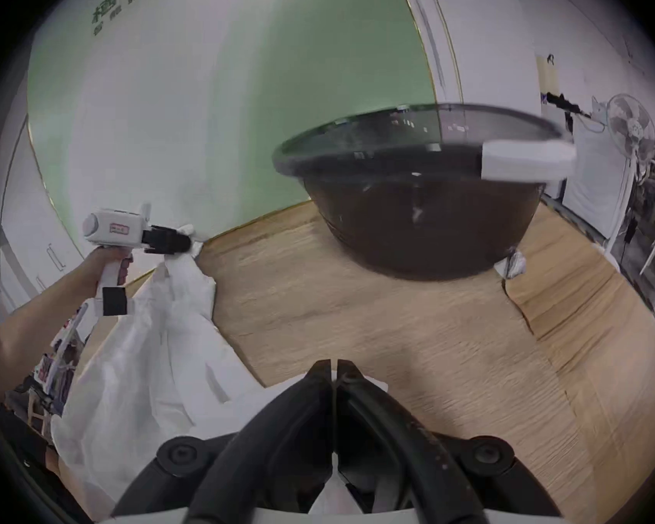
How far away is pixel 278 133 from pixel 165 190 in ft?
0.989

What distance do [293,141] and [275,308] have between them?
0.239 metres

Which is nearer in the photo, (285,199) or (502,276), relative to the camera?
(502,276)

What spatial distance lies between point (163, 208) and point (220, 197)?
162 millimetres

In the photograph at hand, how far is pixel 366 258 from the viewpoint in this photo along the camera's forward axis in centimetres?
26.2

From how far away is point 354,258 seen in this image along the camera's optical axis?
0.284 meters

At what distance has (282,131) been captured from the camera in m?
0.391

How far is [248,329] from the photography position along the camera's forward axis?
24.7cm

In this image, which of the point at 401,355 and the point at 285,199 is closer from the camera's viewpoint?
the point at 401,355

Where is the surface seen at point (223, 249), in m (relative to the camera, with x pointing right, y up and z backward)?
(-0.224, 0.027, -0.439)

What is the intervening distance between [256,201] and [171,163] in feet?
0.746

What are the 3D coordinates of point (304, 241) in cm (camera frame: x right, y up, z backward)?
(-3.8, 3.3, -35.6)

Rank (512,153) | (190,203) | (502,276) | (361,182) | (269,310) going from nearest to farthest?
(512,153) < (361,182) < (502,276) < (269,310) < (190,203)

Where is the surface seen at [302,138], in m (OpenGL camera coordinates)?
(-0.042, 0.194, -0.310)

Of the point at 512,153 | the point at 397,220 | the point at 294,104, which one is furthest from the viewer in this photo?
the point at 294,104

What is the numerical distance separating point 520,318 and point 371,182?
0.186m

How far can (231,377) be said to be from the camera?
19.7 centimetres

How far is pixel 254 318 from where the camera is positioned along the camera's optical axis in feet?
0.848

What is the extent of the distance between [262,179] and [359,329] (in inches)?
15.13

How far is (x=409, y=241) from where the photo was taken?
0.181 meters

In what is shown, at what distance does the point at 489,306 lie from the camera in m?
0.172

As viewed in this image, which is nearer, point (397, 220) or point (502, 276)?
point (397, 220)

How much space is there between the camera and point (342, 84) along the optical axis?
345 mm
